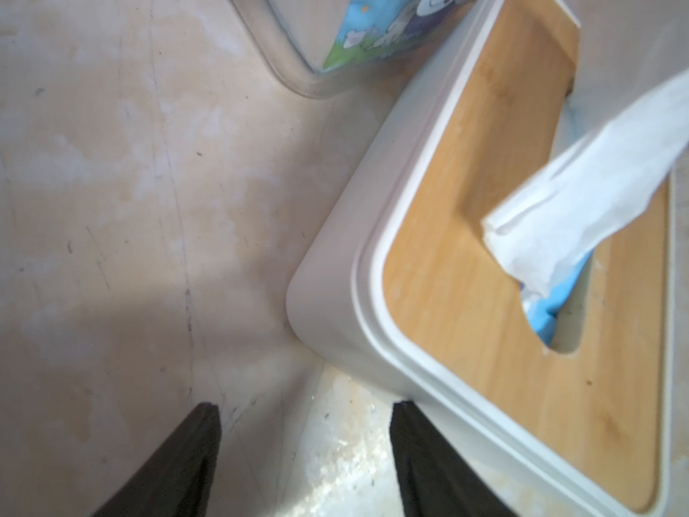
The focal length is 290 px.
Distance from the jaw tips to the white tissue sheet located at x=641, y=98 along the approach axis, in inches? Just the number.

0.9

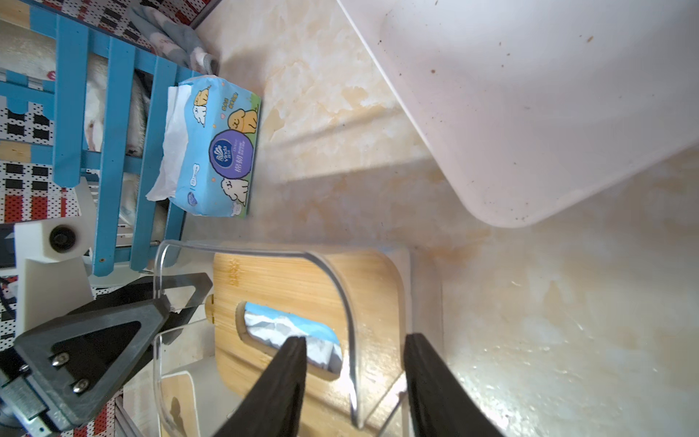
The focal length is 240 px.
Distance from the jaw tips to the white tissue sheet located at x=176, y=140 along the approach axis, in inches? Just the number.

9.0

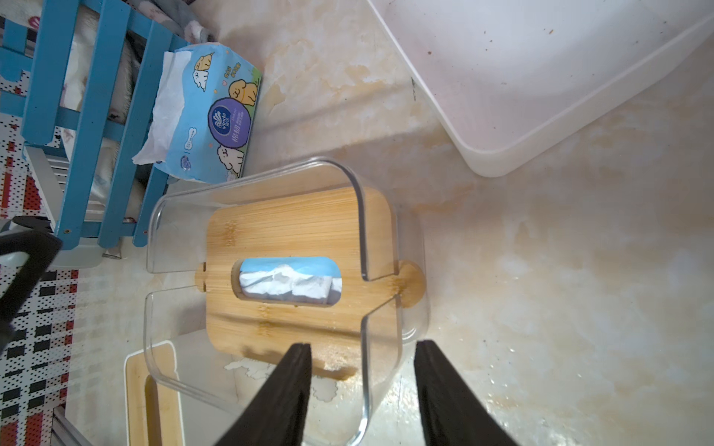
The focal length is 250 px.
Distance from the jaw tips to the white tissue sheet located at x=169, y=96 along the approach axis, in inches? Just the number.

10.0

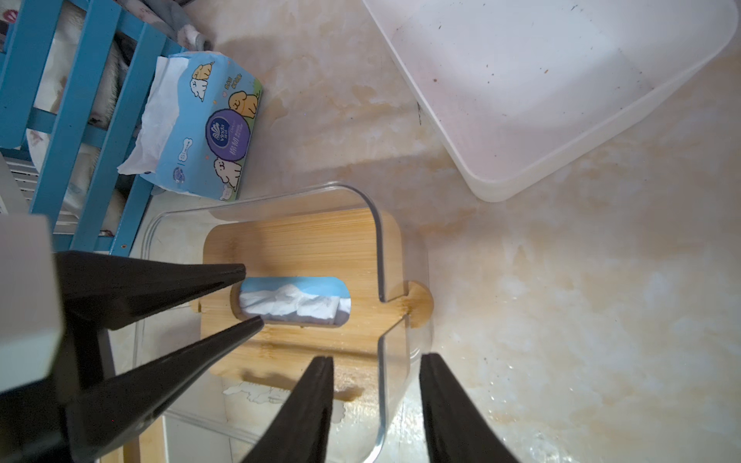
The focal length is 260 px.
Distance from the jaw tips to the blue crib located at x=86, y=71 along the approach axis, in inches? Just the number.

9.8

